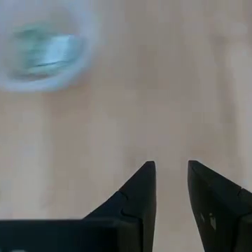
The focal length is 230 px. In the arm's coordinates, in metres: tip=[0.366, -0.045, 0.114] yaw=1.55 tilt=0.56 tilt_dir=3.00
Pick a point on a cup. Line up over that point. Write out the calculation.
Cup: at (29, 45)
Where the gripper would land: (150, 171)
Error right in the image ≈ -0.127 m
Error up in the image ≈ 0.129 m
Image right, in the arm's axes = (cos(yaw), sin(yaw)) = (cos(1.55), sin(1.55)) = (0.021, 1.000)
Image up, in the arm's axes = (-sin(yaw), cos(yaw)) = (-1.000, 0.021)
Move = error right × image right + error up × image up = -0.127 × (0.021, 1.000) + 0.129 × (-1.000, 0.021) = (-0.132, -0.124) m
New position = tip + move = (0.366, -0.045) + (-0.132, -0.124) = (0.234, -0.169) m
Length of the move = √((-0.132)² + (-0.124)²) = 0.181 m
Lined up already (within 0.02 m)? 0.181 ≥ 0.02, so no
